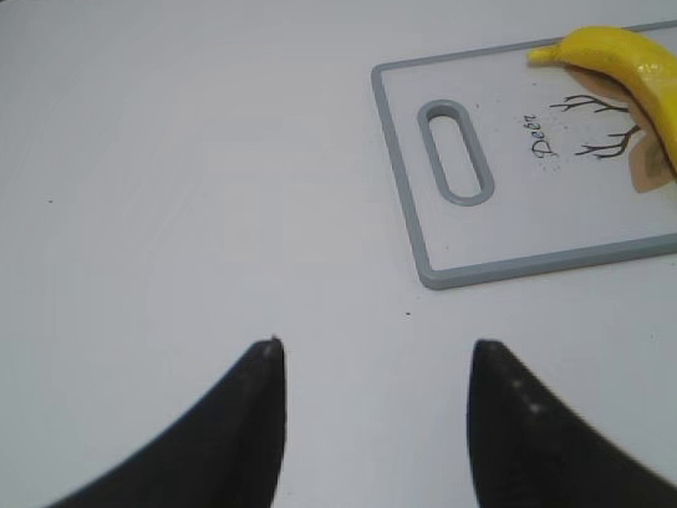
Question: What is the distance between the camera and pixel <395, 460>? Tell me briefly.
Answer: I'd estimate 13.1 inches.

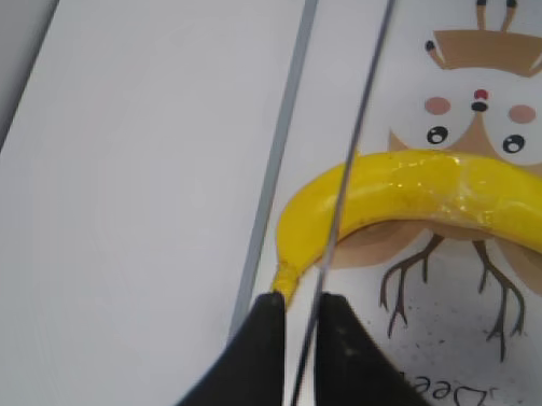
Question: What is the distance between the camera and pixel <358, 152>? Tell me briefly.
Answer: I'd estimate 11.6 inches.

